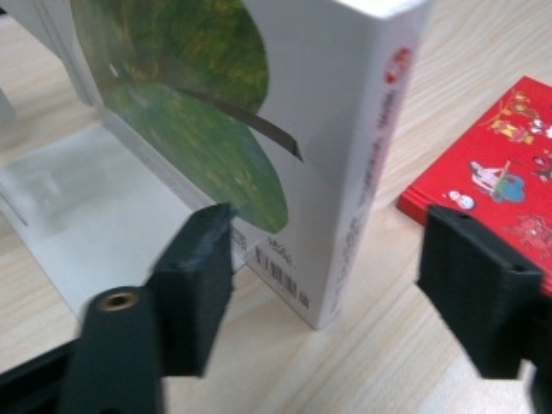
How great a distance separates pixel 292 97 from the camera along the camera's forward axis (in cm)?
8.5

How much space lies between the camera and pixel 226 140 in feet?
0.397

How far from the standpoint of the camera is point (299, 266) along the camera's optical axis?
0.132m

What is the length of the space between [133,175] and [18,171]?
0.062m

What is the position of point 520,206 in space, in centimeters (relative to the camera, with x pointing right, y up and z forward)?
(12.8, 0.0, 18.8)

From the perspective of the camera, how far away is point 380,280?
171 millimetres

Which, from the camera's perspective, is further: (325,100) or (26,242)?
(26,242)

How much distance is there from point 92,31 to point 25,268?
0.352 ft

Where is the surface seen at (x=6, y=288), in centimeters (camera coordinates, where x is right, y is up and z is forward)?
(-11.5, -3.5, 16.5)

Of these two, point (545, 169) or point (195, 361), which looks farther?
point (545, 169)

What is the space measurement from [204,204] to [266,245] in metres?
0.043

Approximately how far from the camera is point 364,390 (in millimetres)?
140

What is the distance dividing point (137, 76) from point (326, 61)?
0.104m

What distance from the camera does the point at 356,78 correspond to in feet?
0.226

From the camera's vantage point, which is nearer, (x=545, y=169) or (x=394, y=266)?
(x=394, y=266)

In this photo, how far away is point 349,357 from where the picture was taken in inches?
5.83

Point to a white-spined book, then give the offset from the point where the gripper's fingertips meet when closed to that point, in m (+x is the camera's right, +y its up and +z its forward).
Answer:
(361, 156), offset (0.004, 0.019, -0.029)

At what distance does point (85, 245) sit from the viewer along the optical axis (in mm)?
179
